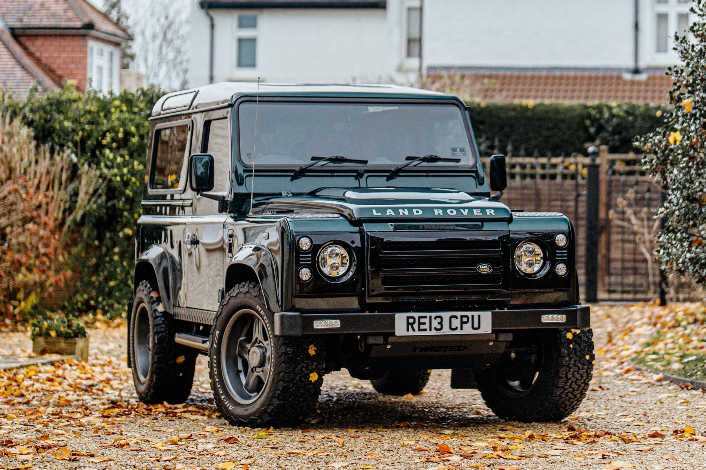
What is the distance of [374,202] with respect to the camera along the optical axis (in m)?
6.17

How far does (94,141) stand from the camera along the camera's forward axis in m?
13.4

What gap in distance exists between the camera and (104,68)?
29.4 m

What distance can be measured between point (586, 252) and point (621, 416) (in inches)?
299

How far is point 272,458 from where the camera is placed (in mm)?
5457

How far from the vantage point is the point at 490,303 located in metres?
6.20

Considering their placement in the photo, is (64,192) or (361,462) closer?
(361,462)

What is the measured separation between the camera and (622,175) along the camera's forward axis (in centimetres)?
1484

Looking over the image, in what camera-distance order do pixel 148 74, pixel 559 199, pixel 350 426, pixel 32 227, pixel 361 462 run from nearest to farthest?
pixel 361 462, pixel 350 426, pixel 32 227, pixel 559 199, pixel 148 74

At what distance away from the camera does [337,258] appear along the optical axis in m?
5.85

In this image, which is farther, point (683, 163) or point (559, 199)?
point (559, 199)

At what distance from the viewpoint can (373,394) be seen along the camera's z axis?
332 inches

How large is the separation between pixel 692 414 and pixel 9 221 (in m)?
8.54

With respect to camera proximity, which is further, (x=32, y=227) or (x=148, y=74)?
(x=148, y=74)

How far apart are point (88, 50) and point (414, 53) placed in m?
8.91

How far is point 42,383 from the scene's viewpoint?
8688 millimetres

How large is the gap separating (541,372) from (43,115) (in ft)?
30.1

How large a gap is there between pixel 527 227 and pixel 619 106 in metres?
12.0

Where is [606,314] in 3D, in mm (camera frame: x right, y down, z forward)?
(3414, 1064, 13703)

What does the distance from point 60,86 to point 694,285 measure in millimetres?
18946

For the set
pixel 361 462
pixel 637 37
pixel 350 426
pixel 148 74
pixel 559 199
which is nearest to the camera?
pixel 361 462

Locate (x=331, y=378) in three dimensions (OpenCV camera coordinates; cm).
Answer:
(-19, 132, 931)

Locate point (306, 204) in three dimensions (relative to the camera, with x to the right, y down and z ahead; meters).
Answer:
(-0.30, -0.19, 6.42)
